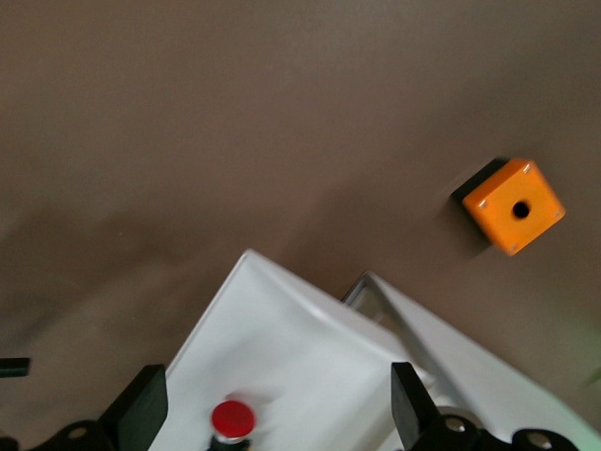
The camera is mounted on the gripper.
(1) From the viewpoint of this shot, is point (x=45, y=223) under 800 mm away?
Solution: yes
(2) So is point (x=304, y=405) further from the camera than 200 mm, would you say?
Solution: yes
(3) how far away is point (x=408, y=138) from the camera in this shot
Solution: It's 447 mm away.
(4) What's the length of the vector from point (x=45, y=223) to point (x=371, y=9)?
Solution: About 437 mm apart.
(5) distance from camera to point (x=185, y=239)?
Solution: Around 461 mm.
